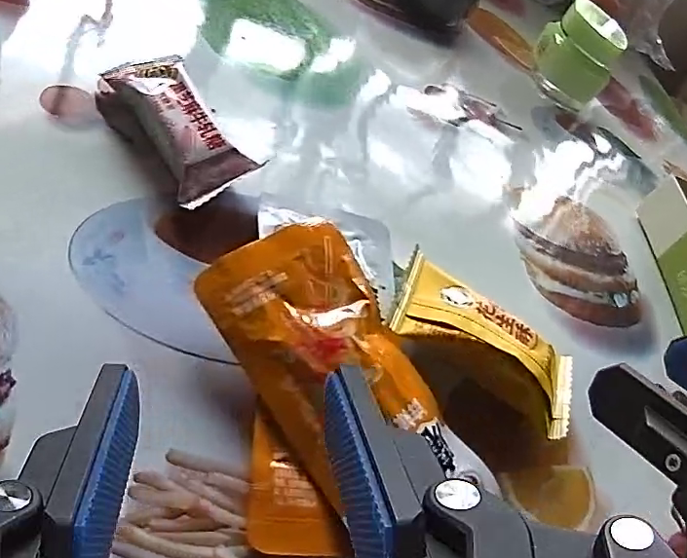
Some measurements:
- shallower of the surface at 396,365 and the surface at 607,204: surface at 396,365
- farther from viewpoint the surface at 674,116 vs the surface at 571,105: surface at 674,116
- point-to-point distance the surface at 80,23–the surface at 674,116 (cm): 54.5
